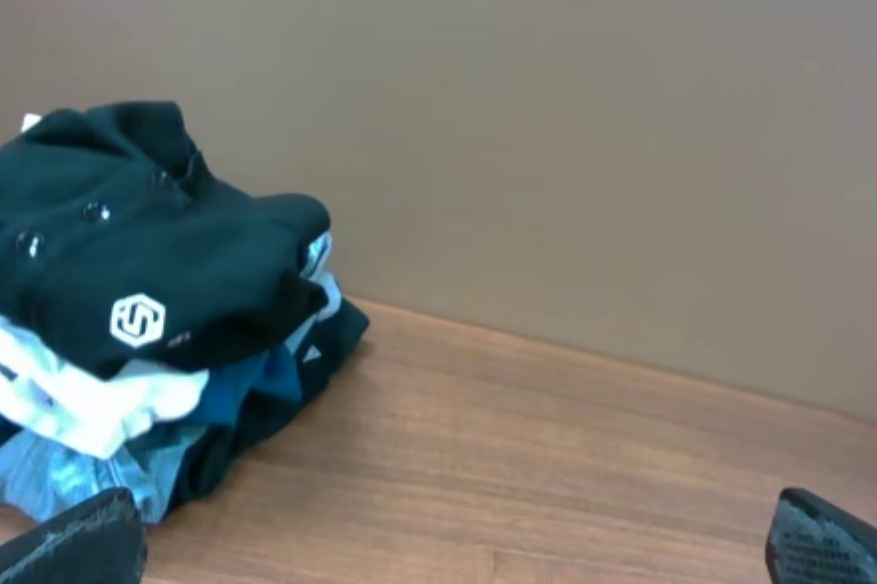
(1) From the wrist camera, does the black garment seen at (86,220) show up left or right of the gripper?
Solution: left
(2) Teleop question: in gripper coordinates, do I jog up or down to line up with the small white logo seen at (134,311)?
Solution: down
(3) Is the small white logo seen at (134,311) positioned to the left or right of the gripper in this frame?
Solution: left
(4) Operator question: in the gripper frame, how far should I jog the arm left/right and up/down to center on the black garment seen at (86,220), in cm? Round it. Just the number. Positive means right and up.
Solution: [-18, -3]
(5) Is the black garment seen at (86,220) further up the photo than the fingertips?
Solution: yes
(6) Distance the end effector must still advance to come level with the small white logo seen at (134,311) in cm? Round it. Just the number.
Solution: 19
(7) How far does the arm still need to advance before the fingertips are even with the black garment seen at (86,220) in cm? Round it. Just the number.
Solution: 22
